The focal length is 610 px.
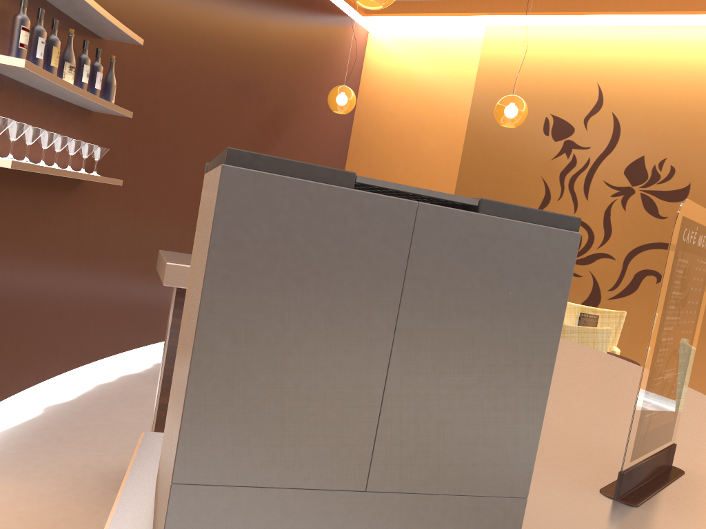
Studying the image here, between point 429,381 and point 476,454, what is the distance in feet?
0.23

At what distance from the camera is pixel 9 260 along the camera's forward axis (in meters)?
3.19

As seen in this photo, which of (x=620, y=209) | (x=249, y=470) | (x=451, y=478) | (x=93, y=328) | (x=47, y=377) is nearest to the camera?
(x=249, y=470)

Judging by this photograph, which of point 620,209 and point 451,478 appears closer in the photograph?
point 451,478

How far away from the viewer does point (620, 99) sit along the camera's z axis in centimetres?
633

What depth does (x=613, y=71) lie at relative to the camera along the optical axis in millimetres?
6361

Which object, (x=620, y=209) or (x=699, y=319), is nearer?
(x=699, y=319)

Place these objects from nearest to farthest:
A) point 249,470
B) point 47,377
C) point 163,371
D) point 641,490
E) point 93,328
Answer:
point 249,470 → point 641,490 → point 163,371 → point 47,377 → point 93,328

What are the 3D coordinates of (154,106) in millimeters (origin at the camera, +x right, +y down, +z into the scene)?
(-1466, -1170, 4521)

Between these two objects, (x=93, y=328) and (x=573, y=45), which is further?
(x=573, y=45)

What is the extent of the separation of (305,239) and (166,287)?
501 cm

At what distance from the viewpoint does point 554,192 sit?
6.62 m

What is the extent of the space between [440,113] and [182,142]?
11.2ft

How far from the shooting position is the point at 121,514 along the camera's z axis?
1.87 feet

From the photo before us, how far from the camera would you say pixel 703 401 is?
1605 mm

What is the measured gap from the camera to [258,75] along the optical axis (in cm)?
593

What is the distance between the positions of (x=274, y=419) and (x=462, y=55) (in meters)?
7.32

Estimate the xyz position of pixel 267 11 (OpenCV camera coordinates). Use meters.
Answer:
(-0.82, -2.42, 5.85)

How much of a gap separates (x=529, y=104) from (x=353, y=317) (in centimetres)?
688

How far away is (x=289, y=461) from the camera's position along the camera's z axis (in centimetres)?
42

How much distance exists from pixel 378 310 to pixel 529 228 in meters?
0.13

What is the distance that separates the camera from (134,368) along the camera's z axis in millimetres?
4715

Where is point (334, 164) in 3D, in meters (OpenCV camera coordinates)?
(-0.23, -1.25, 7.62)
